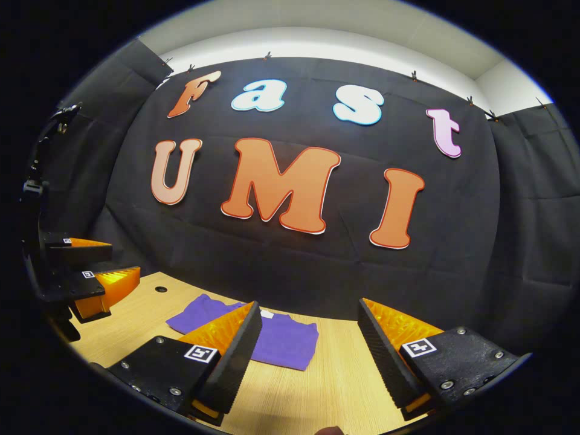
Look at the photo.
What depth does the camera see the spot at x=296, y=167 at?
It's roughly 59.6 cm from the lens.
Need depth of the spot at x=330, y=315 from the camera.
67.8 cm.
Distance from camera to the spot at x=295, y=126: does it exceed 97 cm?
nope
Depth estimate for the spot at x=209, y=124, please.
62.5 cm, roughly.
